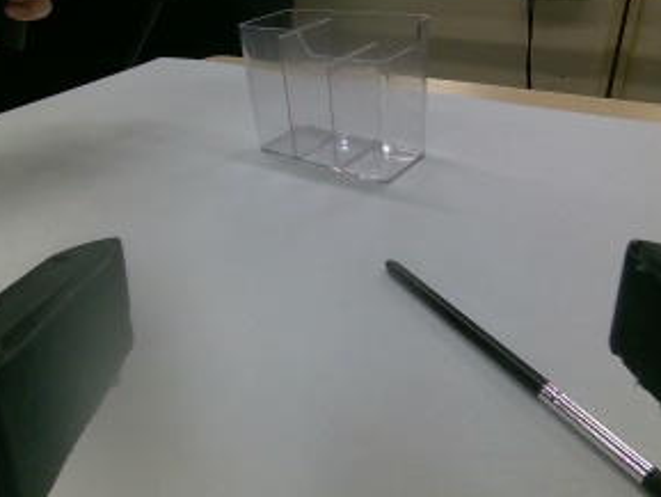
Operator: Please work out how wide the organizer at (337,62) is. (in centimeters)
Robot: 13 centimeters.
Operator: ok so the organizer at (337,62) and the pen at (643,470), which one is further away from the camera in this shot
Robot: The organizer.
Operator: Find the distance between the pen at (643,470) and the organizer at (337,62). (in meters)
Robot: 0.26 meters.
